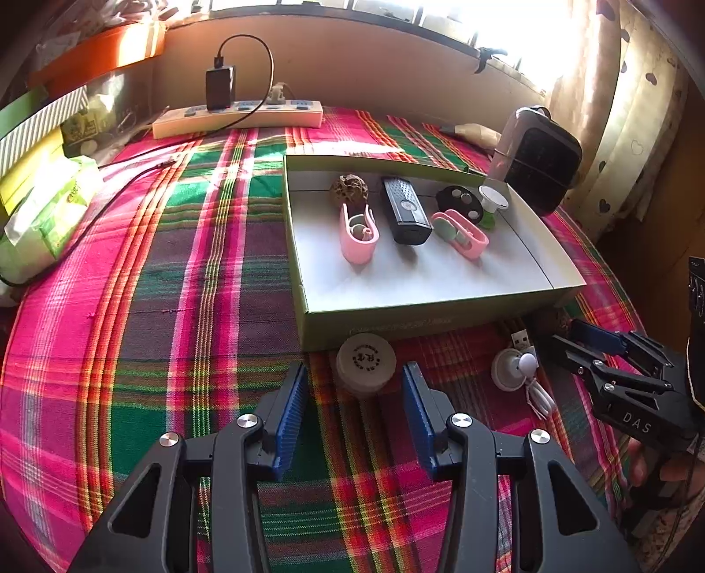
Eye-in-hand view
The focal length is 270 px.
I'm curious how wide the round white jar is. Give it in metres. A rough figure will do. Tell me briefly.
0.03 m or so.
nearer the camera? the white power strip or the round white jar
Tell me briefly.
That would be the round white jar.
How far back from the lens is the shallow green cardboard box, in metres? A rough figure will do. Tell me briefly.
Roughly 0.13 m.
